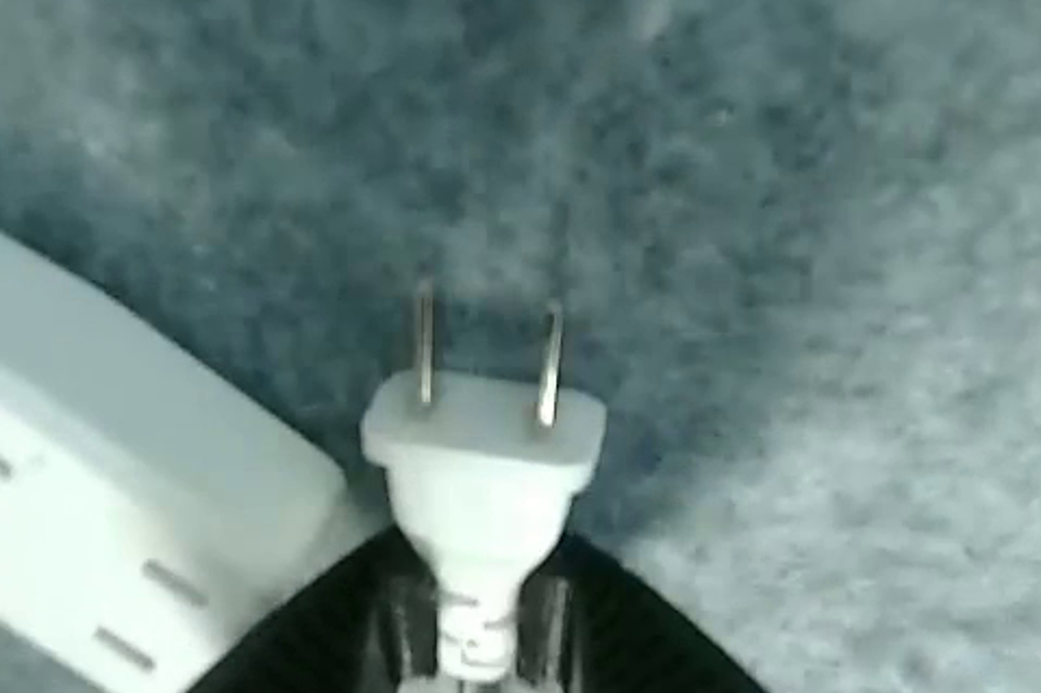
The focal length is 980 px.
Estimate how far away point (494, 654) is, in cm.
11.3
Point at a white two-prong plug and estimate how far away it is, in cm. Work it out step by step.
Position in the image: (485, 459)
Edge pixels: (364, 435), (565, 518)
Size in the image = √((565 − 364)² + (518 − 435)²) = 217 px
True size ≈ 2.2 cm
Distance from the camera = focal length × true size / size in the image = 980 × 2.2 / 217 = 9.9 cm
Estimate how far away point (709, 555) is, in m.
0.115
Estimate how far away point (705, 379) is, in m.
0.103
